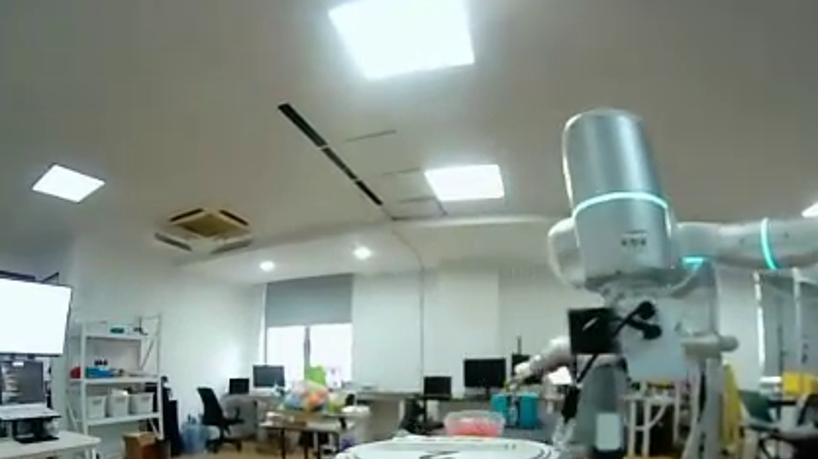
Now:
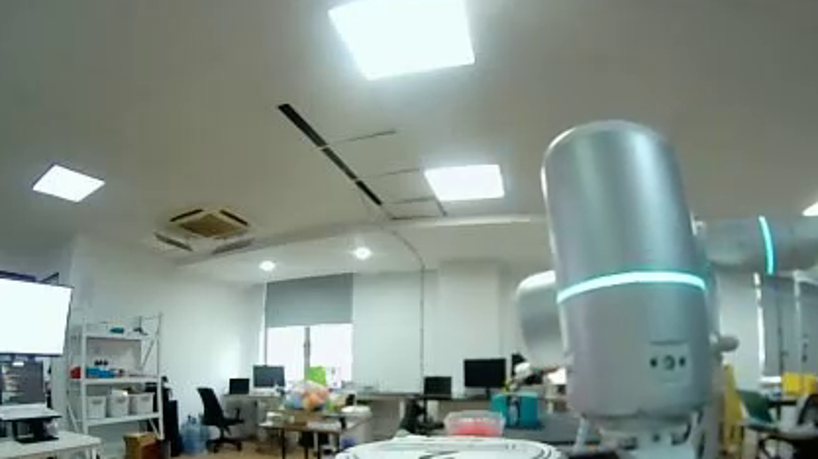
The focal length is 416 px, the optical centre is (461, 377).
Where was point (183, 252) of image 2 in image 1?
[183, 252]
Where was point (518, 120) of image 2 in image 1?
[518, 120]
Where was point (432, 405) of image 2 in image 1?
[432, 404]
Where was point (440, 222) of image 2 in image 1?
[440, 222]
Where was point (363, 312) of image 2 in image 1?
[363, 312]
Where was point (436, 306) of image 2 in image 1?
[435, 307]
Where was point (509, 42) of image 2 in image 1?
[508, 42]
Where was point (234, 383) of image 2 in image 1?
[234, 383]
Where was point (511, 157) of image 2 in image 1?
[510, 158]
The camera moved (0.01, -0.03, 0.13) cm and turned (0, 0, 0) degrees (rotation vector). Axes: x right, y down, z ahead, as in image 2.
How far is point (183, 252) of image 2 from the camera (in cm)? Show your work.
Same point in image 1: (183, 252)
Lens distortion: too large to triangulate
Depth by eye ≈ 410.6 cm
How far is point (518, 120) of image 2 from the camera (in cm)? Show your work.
Same point in image 1: (518, 120)
Lens distortion: too large to triangulate
Depth by eye ≈ 231.5 cm
